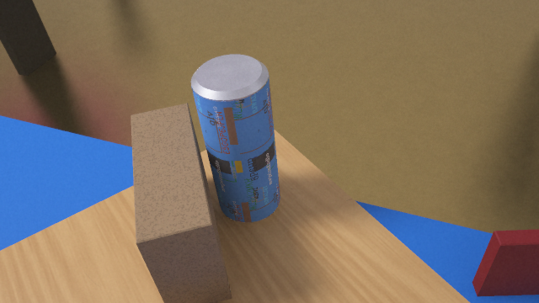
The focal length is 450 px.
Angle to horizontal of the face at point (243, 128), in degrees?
Around 90 degrees

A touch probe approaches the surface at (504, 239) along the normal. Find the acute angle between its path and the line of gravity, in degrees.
Around 2 degrees

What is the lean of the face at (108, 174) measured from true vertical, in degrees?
Around 90 degrees

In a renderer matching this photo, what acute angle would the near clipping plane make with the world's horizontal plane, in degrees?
Around 47 degrees

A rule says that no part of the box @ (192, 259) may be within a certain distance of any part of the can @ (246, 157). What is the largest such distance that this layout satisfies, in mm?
Around 6 mm

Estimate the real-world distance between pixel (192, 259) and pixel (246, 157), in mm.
Around 81 mm

